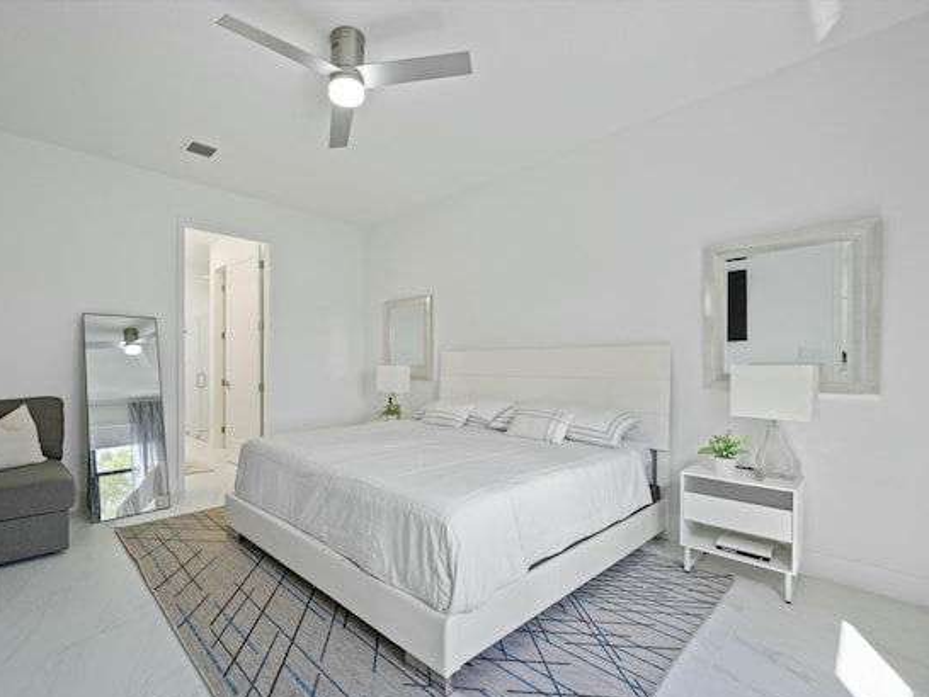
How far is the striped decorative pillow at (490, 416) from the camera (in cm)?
376.0
